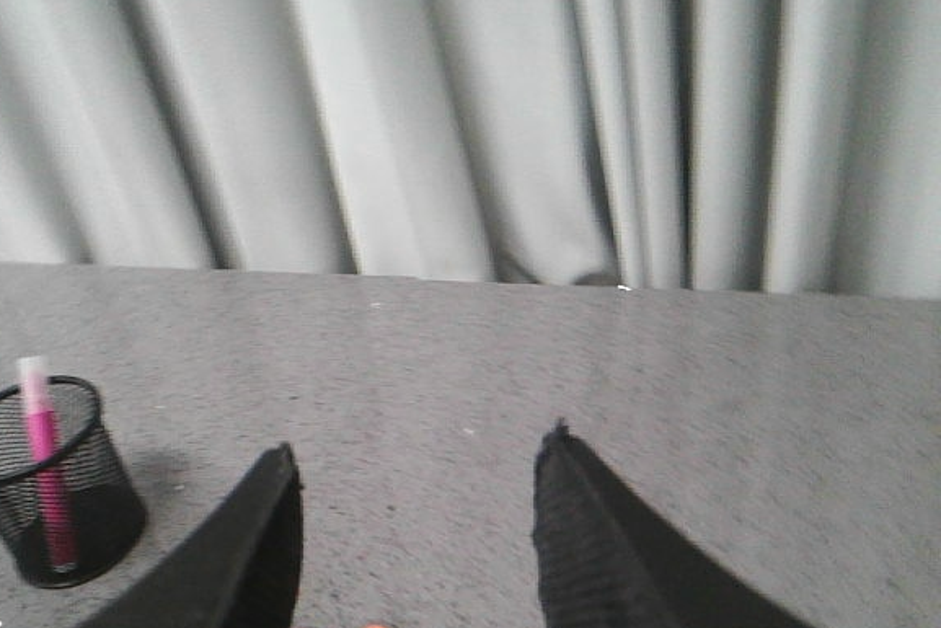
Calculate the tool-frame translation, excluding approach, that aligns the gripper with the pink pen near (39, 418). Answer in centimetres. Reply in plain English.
Aligning the claw with the pink pen near (39, 418) in the gripper's frame takes 23.0 centimetres to the left and 17.7 centimetres down.
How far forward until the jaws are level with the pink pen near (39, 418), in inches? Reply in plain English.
The remaining forward travel before the fingers are even with the pink pen near (39, 418) is 13.1 inches.
